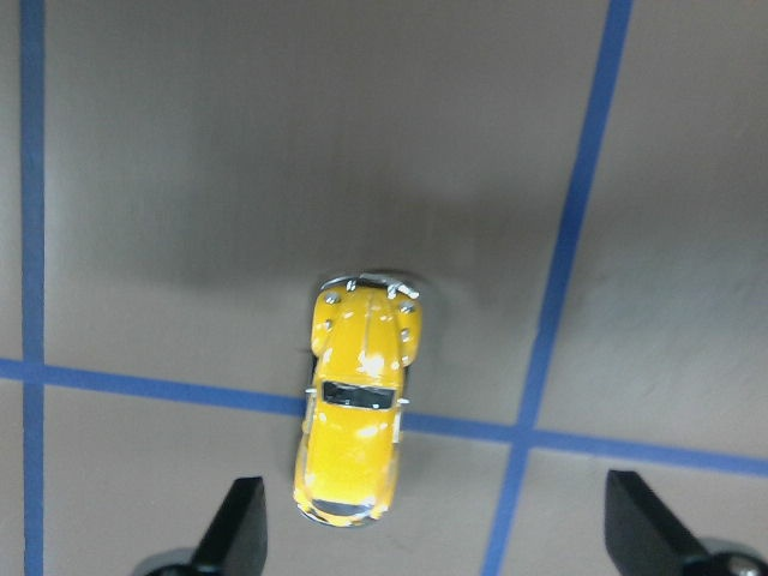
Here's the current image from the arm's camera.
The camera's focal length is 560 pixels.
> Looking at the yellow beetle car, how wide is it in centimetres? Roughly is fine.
Around 4 cm
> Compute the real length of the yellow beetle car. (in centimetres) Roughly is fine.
Around 11 cm
